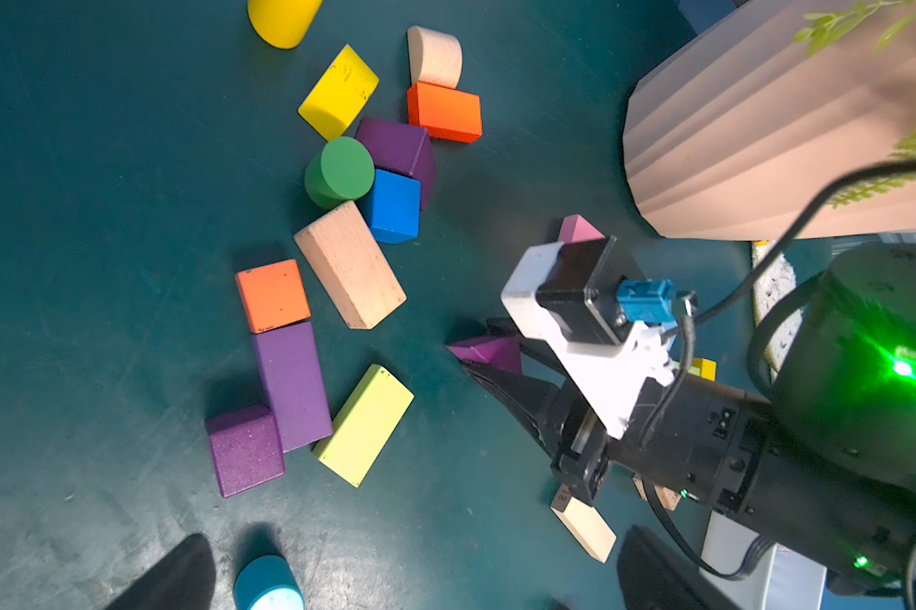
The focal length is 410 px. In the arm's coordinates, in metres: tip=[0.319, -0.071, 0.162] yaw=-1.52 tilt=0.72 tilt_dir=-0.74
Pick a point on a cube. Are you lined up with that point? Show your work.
Cube: pixel (244, 448)
Spot straight below the gripper: (280, 423)
Offset right in the image ≈ -0.016 m
Offset up in the image ≈ -0.007 m
Image right, in the arm's axes = (cos(yaw), sin(yaw)) = (cos(-1.52), sin(-1.52)) = (0.051, -0.999)
Image up, in the arm's axes = (-sin(yaw), cos(yaw)) = (0.999, 0.051)
Move = offset right * image right + offset up * image up = -0.016 * (0.051, -0.999) + (-0.007) * (0.999, 0.051) = (-0.008, 0.016) m
New position = tip + move = (0.319, -0.071) + (-0.008, 0.016) = (0.311, -0.055) m
Length of the move = sqrt((-0.008)^2 + 0.016^2) = 0.018 m
Lined up (within 0.02 m)? 0.018 < 0.02, so yes
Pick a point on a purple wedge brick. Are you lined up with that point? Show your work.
Purple wedge brick: pixel (489, 351)
Spot straight below the gripper: (280, 423)
Offset right in the image ≈ 0.133 m
Offset up in the image ≈ 0.026 m
Image right, in the arm's axes = (cos(yaw), sin(yaw)) = (cos(-1.52), sin(-1.52)) = (0.051, -0.999)
Image up, in the arm's axes = (-sin(yaw), cos(yaw)) = (0.999, 0.051)
Move = offset right * image right + offset up * image up = 0.133 * (0.051, -0.999) + 0.026 * (0.999, 0.051) = (0.033, -0.132) m
New position = tip + move = (0.319, -0.071) + (0.033, -0.132) = (0.352, -0.203) m
Length of the move = sqrt(0.033^2 + (-0.132)^2) = 0.136 m
Lined up (within 0.02 m)? 0.136 >= 0.02, so no
